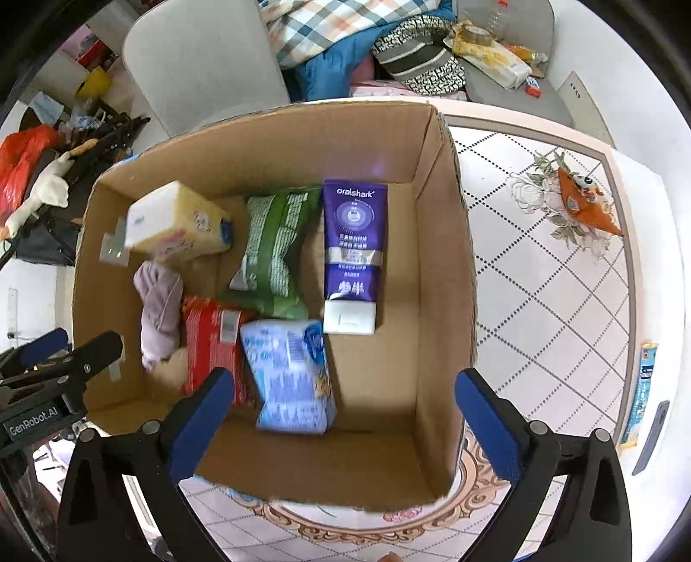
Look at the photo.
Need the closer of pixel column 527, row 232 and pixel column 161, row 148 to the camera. pixel column 161, row 148
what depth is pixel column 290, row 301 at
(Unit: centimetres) 20.6 cm
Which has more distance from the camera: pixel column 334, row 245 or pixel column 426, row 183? pixel column 334, row 245
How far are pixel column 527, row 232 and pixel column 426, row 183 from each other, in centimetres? 13.8 cm
